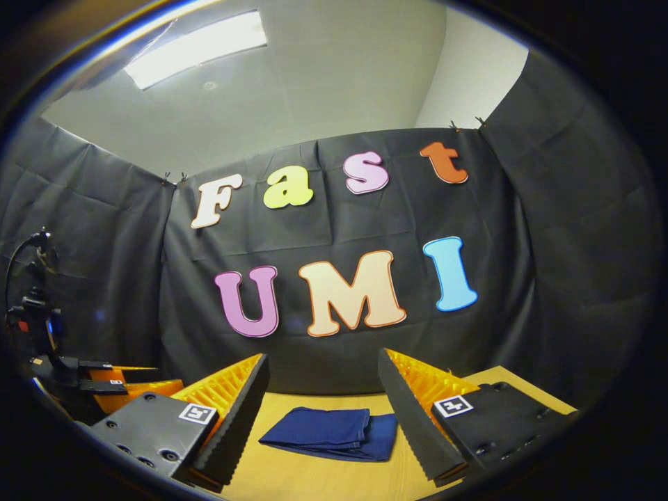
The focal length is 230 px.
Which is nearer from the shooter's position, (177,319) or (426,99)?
(177,319)

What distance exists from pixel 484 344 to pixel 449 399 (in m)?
0.86

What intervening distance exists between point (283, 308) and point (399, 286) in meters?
0.44

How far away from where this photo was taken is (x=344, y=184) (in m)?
0.94

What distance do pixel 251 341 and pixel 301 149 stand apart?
104.5cm

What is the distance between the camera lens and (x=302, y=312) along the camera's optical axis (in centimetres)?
78.9

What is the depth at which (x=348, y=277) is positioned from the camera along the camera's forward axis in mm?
814

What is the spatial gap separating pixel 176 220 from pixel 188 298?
19.43 inches

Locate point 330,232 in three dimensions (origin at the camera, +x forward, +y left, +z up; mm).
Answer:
(880, 12, 83)

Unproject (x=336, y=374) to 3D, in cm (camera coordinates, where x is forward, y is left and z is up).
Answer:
(72.0, -1.5, -53.1)

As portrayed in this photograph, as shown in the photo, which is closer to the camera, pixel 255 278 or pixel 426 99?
pixel 255 278

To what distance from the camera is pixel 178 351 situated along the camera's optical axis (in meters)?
0.79

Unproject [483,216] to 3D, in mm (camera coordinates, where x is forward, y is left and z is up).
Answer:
(796, -647, 169)

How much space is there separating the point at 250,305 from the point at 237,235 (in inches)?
14.04

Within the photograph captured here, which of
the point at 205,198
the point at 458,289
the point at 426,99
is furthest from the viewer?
the point at 426,99

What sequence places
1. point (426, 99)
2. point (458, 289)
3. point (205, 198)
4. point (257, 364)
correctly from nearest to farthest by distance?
point (257, 364) < point (458, 289) < point (205, 198) < point (426, 99)

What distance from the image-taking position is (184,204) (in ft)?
3.31

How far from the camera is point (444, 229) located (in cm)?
81.0

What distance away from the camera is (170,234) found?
3.115ft

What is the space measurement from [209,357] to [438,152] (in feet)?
5.12

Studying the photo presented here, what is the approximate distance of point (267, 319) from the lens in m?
0.78

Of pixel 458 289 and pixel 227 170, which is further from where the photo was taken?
pixel 227 170

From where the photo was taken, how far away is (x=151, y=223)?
2.790 feet
